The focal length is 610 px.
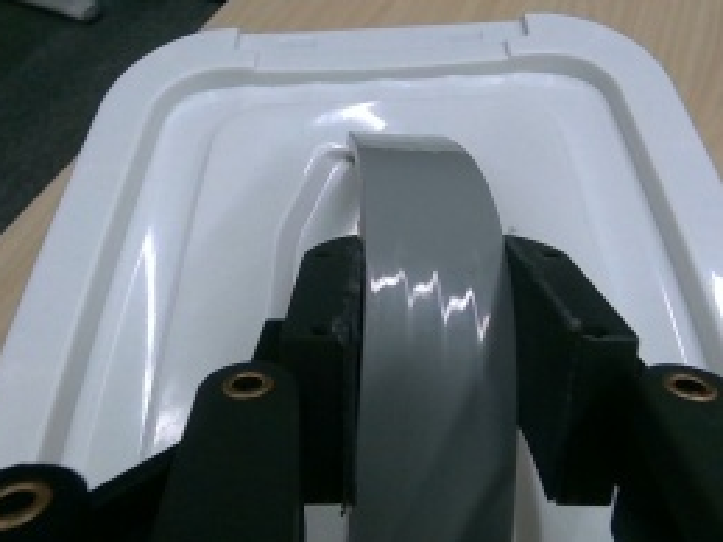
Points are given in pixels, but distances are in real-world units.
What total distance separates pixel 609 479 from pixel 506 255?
0.118 feet

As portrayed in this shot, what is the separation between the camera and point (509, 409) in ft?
0.294

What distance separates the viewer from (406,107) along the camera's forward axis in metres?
0.207

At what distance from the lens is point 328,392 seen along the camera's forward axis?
0.254 feet

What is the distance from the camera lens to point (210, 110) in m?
0.212

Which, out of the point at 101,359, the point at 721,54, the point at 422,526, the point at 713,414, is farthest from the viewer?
the point at 721,54

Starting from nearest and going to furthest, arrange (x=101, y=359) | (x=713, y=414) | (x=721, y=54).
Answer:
(x=713, y=414) < (x=101, y=359) < (x=721, y=54)

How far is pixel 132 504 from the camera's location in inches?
2.66

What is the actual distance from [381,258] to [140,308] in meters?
0.111

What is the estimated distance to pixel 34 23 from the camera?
1658 millimetres

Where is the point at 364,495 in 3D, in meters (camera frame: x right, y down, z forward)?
(0.000, 0.031, 0.085)

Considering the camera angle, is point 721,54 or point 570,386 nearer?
point 570,386

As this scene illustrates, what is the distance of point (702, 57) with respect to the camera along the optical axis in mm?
359

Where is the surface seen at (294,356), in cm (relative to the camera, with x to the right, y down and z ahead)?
(-0.8, 1.0, 7.6)

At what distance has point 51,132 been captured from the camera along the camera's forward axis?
1397 millimetres

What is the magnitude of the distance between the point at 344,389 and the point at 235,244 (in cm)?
12.0

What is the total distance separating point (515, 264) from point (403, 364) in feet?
0.079

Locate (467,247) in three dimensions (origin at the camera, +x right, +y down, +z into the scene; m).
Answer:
(0.017, -0.004, 0.098)

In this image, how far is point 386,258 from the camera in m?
0.096

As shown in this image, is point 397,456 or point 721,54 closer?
point 397,456

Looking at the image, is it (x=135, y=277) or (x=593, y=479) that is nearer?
(x=593, y=479)

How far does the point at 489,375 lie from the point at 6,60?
185.3 cm
